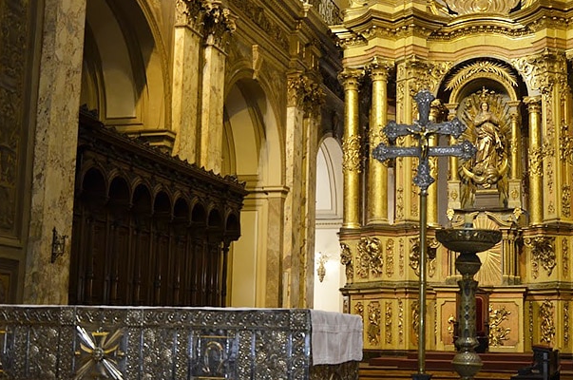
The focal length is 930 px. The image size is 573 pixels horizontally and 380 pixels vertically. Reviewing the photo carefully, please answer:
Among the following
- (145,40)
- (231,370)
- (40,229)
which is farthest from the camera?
(145,40)

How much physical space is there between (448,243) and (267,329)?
208 centimetres

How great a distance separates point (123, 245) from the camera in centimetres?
1049

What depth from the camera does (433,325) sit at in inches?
640

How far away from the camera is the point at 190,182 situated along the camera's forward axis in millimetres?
11778

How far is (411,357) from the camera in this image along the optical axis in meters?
16.1

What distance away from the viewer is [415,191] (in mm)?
16894

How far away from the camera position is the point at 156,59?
41.7 ft

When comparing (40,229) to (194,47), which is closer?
(40,229)

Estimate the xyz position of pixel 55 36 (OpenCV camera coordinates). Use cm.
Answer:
(-184, -122, 744)

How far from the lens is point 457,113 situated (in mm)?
17477

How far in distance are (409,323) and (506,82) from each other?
4.78 metres

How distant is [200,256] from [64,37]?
548 cm

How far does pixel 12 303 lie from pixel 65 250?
0.65m

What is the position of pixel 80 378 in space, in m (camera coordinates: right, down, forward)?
(-1.10, 1.01, 5.02)

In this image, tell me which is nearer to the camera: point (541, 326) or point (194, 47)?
point (194, 47)

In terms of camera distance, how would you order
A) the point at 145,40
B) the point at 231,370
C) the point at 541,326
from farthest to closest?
the point at 541,326
the point at 145,40
the point at 231,370

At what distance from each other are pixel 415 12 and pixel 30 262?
38.1 feet

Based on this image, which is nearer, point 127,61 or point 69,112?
point 69,112

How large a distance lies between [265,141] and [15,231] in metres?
10.0

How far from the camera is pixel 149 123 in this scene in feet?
41.9

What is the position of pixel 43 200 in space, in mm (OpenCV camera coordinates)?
(-1863, 83, 7179)

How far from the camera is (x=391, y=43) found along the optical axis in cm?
1754
